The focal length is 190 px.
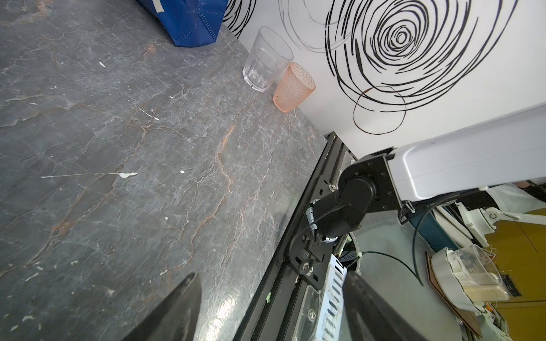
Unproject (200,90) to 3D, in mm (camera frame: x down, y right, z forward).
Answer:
(-131, -120, 324)

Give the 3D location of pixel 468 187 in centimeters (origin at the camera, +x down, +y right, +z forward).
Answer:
(1.4, 19.8, 19.1)

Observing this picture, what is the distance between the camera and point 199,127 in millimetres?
288

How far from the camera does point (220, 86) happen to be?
363mm

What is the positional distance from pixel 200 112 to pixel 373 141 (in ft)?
1.50

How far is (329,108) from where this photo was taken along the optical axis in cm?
53.9

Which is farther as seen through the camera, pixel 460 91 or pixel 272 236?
pixel 460 91

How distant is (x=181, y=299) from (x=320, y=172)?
38.4cm

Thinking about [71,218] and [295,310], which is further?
[295,310]

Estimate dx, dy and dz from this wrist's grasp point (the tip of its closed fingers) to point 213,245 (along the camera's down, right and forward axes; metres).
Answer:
(0.029, -0.066, 0.126)

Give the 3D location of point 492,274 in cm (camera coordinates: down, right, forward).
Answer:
(22.5, 52.3, 44.8)

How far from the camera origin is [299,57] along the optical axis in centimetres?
50.8

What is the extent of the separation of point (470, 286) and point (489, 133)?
0.47 metres

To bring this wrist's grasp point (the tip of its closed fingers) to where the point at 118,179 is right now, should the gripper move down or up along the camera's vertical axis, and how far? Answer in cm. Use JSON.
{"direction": "up", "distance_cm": 4.3}

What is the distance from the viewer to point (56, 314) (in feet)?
0.44

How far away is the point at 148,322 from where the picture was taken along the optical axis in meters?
0.06

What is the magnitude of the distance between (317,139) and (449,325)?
1.648 feet

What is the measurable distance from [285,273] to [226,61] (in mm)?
403

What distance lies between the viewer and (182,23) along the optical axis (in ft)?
1.02

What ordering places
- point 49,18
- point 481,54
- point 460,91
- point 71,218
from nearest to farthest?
point 71,218 → point 49,18 → point 481,54 → point 460,91

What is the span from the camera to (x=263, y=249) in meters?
0.26

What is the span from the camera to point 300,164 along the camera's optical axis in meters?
0.40

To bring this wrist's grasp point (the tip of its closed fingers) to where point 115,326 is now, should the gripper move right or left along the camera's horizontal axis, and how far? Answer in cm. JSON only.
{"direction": "left", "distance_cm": 12.2}

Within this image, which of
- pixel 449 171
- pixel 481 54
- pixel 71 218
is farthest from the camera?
pixel 481 54

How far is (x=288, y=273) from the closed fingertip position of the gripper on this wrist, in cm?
18.4

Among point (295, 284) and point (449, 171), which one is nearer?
point (449, 171)

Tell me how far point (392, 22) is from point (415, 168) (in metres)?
0.36
